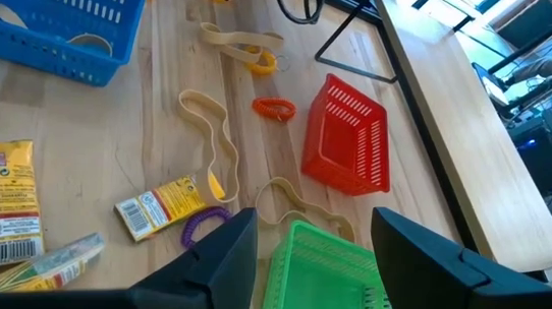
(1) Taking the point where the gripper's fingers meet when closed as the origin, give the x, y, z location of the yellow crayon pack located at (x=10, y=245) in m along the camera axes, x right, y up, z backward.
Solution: (-0.202, -0.039, -0.113)
